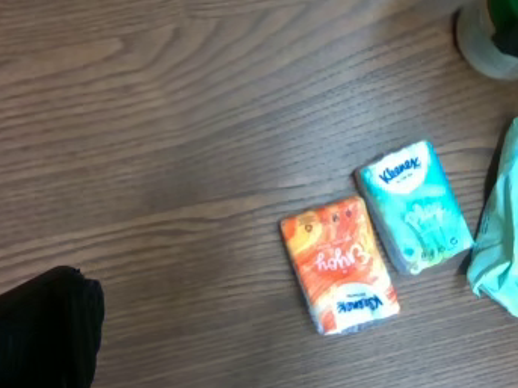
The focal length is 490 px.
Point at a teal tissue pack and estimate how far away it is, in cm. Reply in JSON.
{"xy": [403, 183], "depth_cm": 30.3}
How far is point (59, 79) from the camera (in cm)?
32.2
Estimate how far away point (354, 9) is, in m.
0.349
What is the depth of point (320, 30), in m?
0.344
